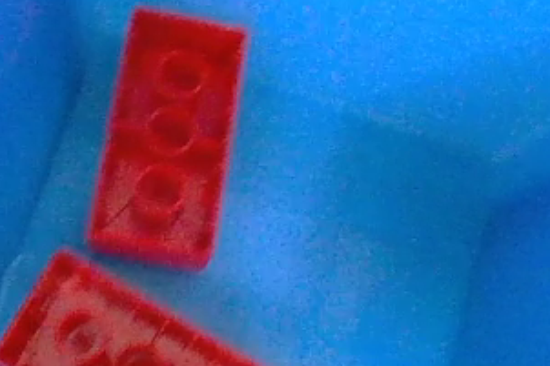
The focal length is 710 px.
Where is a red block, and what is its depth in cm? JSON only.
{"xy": [175, 104], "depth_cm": 19.0}
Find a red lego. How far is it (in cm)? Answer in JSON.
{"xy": [86, 339], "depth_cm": 18.1}
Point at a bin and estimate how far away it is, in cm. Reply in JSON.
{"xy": [494, 254], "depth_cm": 19.8}
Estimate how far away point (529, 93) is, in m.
0.172
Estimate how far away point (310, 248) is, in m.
0.204
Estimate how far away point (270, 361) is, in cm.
19.7
